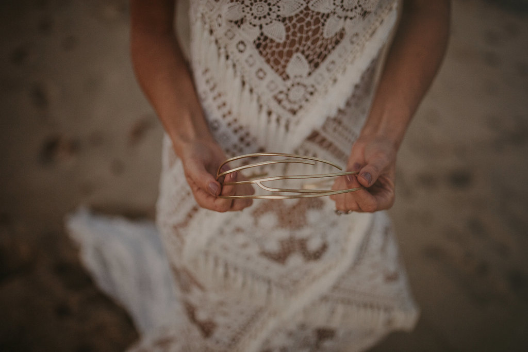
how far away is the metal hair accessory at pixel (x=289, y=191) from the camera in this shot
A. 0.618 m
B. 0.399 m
B
